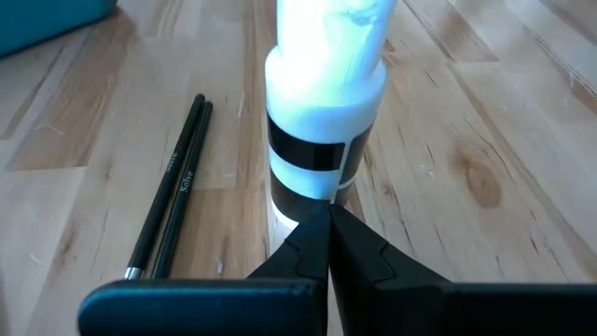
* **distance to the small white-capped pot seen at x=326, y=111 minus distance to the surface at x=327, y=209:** -2.2 cm.
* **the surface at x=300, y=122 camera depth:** 8.3 cm.
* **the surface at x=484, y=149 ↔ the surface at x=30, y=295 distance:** 22.1 cm.
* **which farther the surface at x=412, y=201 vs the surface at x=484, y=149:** The surface at x=484, y=149.
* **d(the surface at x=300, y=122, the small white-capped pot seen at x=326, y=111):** 0.8 cm.
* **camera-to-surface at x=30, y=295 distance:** 11.3 cm.
